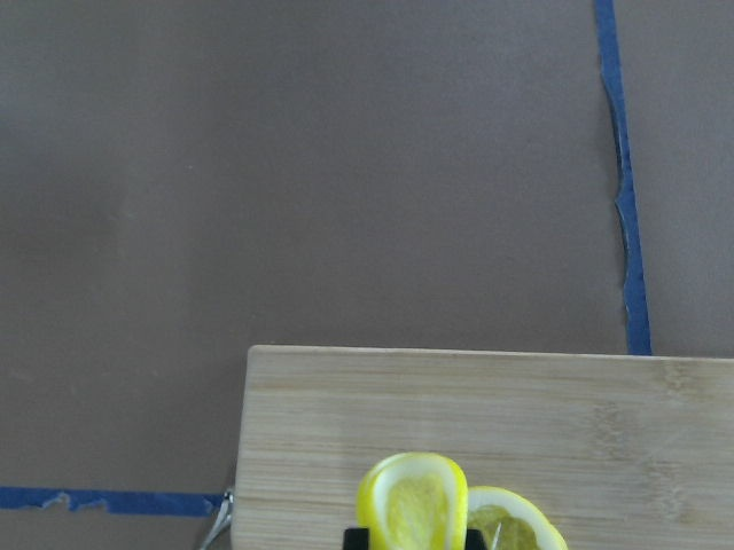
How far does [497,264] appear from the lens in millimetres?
259

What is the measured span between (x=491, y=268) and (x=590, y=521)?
11.6 cm

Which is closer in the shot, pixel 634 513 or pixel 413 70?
pixel 634 513

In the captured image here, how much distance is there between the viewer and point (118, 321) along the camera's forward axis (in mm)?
273

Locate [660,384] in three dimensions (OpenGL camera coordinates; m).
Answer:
(0.123, -0.047, -0.223)

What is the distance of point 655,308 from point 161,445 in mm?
243

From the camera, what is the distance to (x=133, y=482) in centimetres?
25.3

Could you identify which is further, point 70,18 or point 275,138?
point 70,18

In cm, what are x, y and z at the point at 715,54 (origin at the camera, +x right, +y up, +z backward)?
(17.8, 11.3, -27.1)

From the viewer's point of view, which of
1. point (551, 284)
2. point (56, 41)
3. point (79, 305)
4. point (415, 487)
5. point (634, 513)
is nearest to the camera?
point (415, 487)

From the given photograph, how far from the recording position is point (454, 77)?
0.285 meters

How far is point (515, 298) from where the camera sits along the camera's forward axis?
0.833 ft

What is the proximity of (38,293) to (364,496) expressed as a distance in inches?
8.63

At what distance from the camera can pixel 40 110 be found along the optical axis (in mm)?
308

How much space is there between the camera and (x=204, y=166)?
0.289 m

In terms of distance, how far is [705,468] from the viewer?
21.5 cm

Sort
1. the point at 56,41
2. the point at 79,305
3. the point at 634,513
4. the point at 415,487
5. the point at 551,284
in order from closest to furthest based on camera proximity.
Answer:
the point at 415,487
the point at 634,513
the point at 551,284
the point at 79,305
the point at 56,41

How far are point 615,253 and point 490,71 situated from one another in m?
0.116

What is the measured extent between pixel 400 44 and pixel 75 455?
0.272 m

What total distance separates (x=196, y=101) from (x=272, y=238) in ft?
0.311

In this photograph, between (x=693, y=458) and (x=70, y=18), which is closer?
(x=693, y=458)

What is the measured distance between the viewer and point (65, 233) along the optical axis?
0.288 metres

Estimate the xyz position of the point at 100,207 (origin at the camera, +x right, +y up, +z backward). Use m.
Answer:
(-0.146, 0.036, -0.289)
